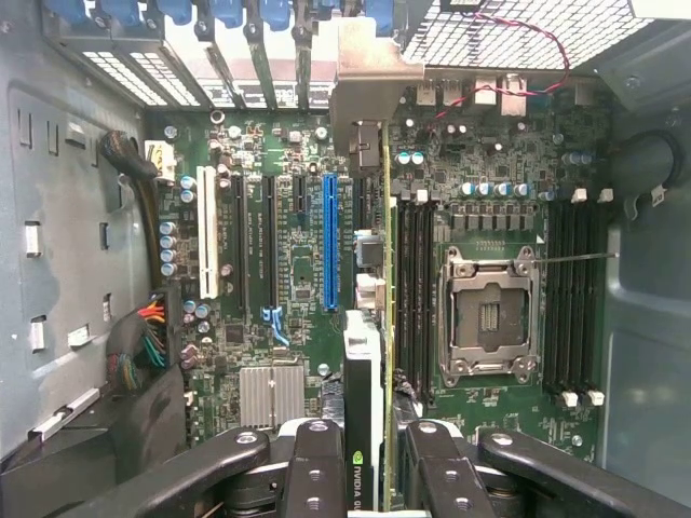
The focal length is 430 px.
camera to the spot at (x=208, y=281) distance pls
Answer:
280 millimeters
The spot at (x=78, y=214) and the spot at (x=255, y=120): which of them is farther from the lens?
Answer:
the spot at (x=255, y=120)
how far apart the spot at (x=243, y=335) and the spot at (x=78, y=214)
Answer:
133 millimeters
